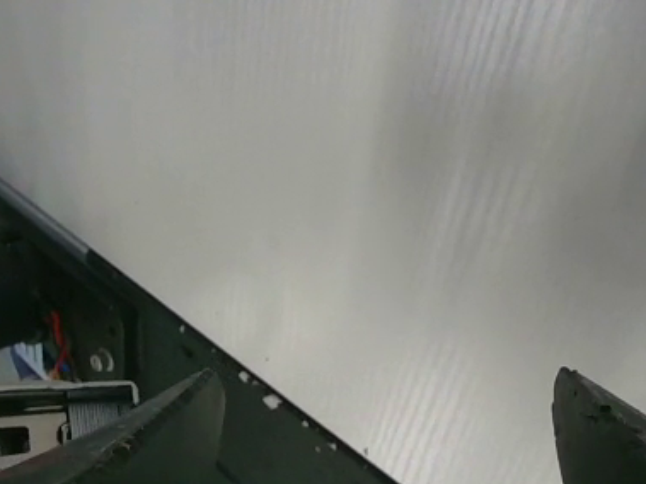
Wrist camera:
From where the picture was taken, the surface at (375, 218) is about 22.3cm away.
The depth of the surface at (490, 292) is 19.7cm.
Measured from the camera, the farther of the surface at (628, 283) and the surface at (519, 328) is the surface at (519, 328).
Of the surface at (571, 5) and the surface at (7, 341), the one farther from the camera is the surface at (7, 341).
